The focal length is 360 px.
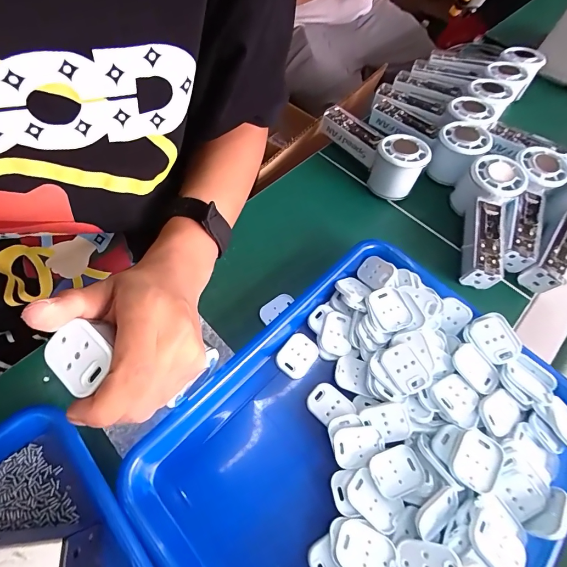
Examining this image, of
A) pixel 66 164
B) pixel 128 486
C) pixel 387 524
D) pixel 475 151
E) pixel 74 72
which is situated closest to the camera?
pixel 74 72

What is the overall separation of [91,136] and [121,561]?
0.980 ft

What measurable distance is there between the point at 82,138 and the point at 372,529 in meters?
0.34

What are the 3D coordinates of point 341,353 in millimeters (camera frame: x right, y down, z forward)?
(49, 63, 349)

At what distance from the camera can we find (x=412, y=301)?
1.172ft

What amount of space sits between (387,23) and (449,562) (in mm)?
1171

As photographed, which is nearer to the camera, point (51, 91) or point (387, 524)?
point (51, 91)

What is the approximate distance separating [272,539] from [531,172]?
44.8cm

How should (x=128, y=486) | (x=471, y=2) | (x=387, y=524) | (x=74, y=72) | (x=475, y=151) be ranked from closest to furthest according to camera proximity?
1. (x=74, y=72)
2. (x=128, y=486)
3. (x=387, y=524)
4. (x=475, y=151)
5. (x=471, y=2)

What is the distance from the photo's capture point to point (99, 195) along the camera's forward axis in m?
0.26

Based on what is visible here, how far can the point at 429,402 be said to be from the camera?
12.85 inches

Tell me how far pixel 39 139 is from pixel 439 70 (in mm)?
580

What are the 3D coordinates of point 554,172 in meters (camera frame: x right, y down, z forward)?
(0.291, -0.124, 0.434)

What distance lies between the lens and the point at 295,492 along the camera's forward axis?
11.86 inches

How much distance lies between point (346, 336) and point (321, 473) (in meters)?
0.12

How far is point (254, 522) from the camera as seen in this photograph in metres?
0.29

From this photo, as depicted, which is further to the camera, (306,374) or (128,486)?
(306,374)

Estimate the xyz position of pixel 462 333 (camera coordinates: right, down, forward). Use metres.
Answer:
(0.162, 0.044, 0.369)

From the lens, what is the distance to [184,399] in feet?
0.96

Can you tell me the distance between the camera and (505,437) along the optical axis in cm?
32.8

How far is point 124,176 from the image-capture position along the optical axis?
25.9 centimetres

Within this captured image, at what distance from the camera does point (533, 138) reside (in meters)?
0.49
